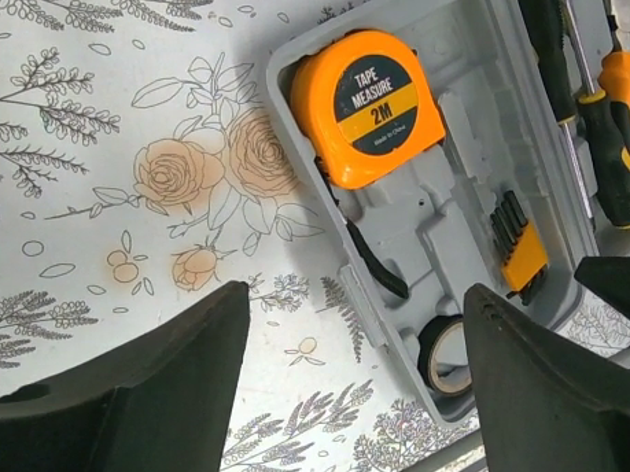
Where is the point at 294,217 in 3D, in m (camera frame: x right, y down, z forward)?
(-0.009, -0.008, 0.238)

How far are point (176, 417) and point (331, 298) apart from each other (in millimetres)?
159

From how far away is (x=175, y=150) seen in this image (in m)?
0.213

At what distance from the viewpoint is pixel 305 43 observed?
0.204 m

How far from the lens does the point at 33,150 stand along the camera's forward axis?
0.633ft

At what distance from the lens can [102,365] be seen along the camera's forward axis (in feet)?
0.300

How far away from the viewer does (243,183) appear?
22.6cm

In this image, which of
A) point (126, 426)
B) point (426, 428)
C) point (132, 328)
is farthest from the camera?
point (426, 428)

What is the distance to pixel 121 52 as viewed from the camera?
7.83 inches

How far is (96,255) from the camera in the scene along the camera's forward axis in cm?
20.7

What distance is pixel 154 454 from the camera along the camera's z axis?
0.286 ft

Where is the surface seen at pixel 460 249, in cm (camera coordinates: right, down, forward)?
(7.2, 0.6, 25.9)

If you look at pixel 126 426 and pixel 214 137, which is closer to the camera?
pixel 126 426

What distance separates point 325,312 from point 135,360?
163mm

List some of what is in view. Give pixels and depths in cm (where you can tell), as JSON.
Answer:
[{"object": "orange tape measure", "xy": [368, 106], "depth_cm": 21.5}, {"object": "black tape ring", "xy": [446, 354]}]

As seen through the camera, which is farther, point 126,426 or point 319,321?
point 319,321

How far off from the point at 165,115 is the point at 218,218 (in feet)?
0.148

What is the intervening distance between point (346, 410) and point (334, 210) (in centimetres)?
10.7
